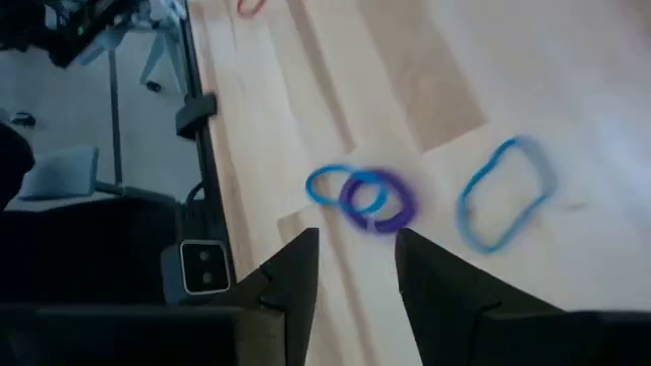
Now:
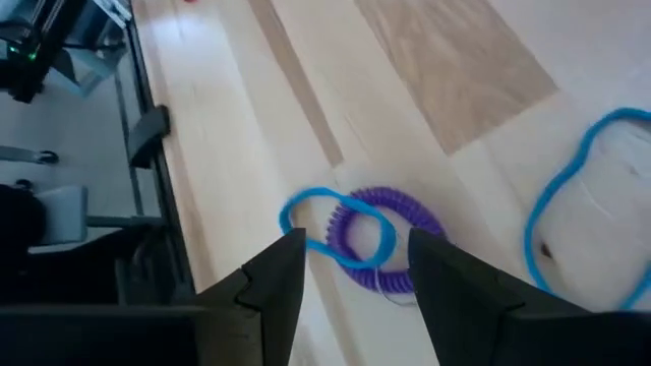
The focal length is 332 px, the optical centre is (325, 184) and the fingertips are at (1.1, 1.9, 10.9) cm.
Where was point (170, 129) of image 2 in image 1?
[216, 111]
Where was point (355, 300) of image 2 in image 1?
[354, 241]
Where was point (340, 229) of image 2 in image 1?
[348, 193]
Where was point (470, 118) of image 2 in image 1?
[437, 132]
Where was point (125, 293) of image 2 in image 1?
[181, 226]
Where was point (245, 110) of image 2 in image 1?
[284, 105]
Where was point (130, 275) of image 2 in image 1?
[185, 215]
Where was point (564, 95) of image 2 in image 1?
[490, 126]
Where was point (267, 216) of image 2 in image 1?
[294, 181]
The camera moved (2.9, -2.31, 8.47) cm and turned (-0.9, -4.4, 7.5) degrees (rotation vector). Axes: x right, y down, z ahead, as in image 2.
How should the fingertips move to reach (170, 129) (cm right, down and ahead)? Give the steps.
Match in image 1: (216, 111)
Lens distortion: small
With the camera's turn undone = (216, 111) rotated by (0.9, 4.4, -7.5) degrees = (235, 120)
Disparity in x = 235 - 170 = 65 px
Pixels from centre = 235 - 325 = -90 px
Depth = (focal length · move right - pixels from centre · move ahead) / disparity = (332 · 2.9 - (-90) · 8.47) / 65 = (962.8 - (-762.3)) / 65 = 1725.1 / 65 = 26.5 cm
Right of the camera = (x - centre x) · depth / focal length = (170 - 325) · 26.5 / 332 = -12.4 cm
Down from the camera = (y - centre y) · depth / focal length = (129 - 184) · 26.5 / 332 = -4.4 cm
Offset = (right, down, depth) - fingertips = (-12.4, -4.4, 26.5) - (1.1, 1.9, 10.9) = (-13.5, -6.3, 15.6) cm
Would the fingertips close on that exact spot? no
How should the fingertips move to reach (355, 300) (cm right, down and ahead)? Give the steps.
Match in image 1: (354, 241)
Lens distortion: small
With the camera's turn undone = (354, 241) rotated by (0.9, 4.4, -7.5) degrees = (387, 230)
Disparity in y = 230 - 300 = -70 px
Pixels from centre = 230 - 184 = 46 px
Depth = (focal length · move down - pixels from centre · move ahead) / disparity = (332 · (-2.31) - 46 · 8.47) / (-70) = (-766.92 - 389.62) / (-70) = -1156.54 / (-70) = 16.5 cm
Right of the camera = (x - centre x) · depth / focal length = (355 - 325) · 16.5 / 332 = 1.5 cm
Down from the camera = (y - centre y) · depth / focal length = (300 - 184) · 16.5 / 332 = 5.8 cm
Offset = (right, down, depth) - fingertips = (1.5, 5.8, 16.5) - (1.1, 1.9, 10.9) = (0.4, 3.9, 5.6) cm
Would the fingertips close on that exact spot? no
